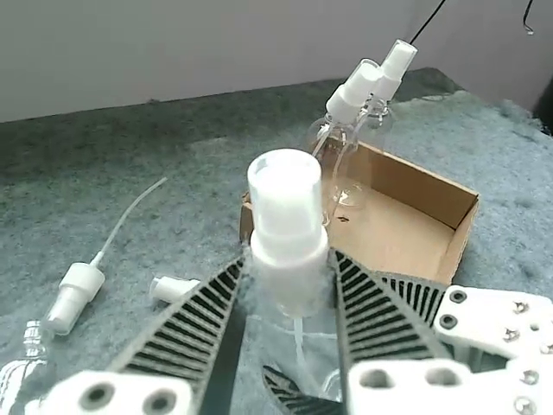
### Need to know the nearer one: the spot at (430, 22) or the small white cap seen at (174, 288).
the small white cap seen at (174, 288)

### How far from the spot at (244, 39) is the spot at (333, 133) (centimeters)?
25.7 cm

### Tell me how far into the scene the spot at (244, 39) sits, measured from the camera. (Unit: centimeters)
47.9 cm

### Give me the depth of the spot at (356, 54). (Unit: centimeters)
60.0 cm

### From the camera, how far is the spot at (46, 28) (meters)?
0.362 m

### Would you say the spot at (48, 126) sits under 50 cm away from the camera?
yes

